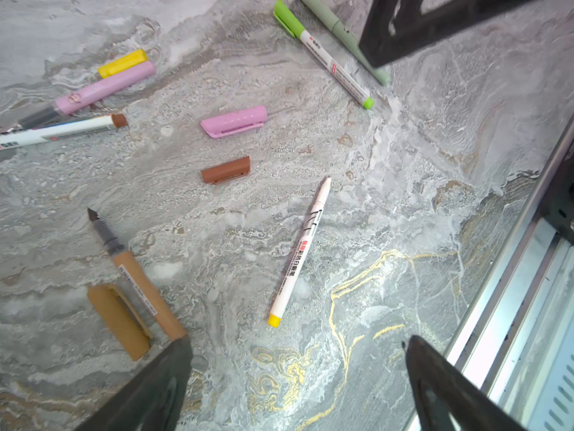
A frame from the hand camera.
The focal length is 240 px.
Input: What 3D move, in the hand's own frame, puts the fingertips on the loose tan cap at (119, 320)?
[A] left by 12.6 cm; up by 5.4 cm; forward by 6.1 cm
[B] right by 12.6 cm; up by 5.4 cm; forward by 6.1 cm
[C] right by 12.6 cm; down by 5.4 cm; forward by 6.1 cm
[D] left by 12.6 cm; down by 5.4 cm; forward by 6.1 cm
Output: [D]
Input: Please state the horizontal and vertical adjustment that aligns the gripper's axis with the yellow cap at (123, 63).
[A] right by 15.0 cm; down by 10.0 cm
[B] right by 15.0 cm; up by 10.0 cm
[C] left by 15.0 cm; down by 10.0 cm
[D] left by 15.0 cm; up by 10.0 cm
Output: [D]
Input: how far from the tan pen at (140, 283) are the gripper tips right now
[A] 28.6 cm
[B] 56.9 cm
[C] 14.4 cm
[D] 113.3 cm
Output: [C]
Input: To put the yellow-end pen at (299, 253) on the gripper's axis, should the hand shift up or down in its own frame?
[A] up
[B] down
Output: [B]
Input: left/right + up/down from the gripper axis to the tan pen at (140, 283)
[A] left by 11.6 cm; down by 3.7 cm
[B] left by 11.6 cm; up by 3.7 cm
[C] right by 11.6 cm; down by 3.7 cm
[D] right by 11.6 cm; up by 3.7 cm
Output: [A]
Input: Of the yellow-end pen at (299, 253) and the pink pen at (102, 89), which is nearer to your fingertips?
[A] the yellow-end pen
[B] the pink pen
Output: [A]
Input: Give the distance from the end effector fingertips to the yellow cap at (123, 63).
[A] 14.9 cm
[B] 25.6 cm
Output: [B]
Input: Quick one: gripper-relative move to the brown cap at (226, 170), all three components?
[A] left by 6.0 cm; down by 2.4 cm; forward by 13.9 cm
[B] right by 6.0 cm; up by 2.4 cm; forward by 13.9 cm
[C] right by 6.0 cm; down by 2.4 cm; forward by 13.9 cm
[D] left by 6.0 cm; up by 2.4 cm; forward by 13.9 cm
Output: [D]
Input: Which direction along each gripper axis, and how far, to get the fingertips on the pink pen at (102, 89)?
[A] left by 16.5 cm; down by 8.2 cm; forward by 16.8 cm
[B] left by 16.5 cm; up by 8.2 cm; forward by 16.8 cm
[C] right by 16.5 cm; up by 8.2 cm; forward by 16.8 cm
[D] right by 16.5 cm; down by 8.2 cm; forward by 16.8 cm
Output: [B]
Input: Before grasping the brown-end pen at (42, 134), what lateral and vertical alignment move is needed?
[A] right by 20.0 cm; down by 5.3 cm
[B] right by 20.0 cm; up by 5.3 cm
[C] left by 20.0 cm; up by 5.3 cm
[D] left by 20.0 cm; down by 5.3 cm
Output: [C]
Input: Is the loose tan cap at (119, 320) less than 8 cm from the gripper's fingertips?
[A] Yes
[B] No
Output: [B]
